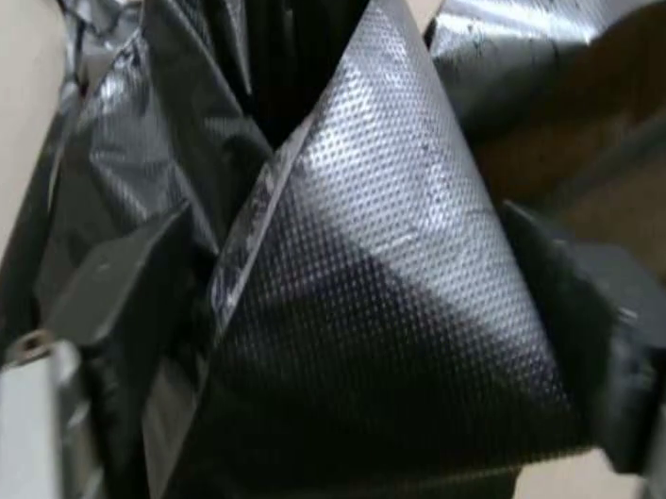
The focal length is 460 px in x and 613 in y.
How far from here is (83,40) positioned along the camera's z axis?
9.75 inches

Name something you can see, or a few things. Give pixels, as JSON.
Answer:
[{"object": "bag", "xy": [361, 253]}]

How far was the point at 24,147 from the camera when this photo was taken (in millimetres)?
252

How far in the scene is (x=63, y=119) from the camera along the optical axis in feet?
0.759

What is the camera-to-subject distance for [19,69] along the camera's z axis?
25.1 centimetres
